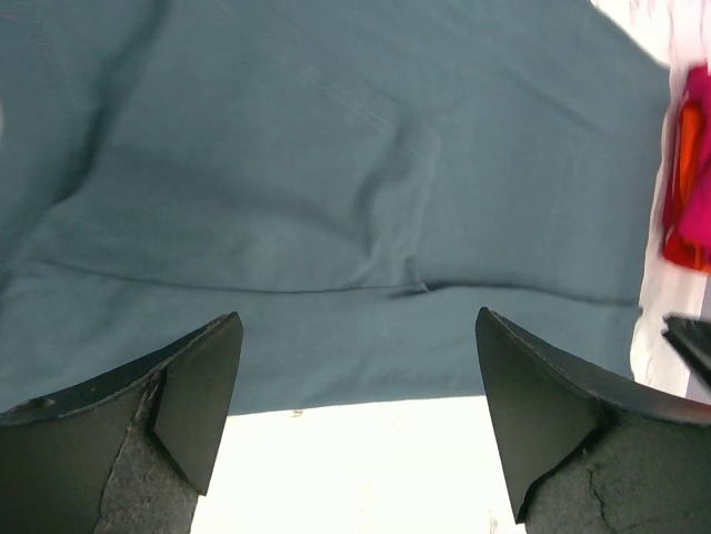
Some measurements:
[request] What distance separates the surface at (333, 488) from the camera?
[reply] 0.30 m
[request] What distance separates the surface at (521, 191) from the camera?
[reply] 0.39 m
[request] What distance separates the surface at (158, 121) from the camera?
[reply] 0.22 m
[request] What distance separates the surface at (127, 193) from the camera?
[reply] 0.21 m
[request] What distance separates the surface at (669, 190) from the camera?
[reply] 0.55 m
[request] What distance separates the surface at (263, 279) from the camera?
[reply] 0.26 m
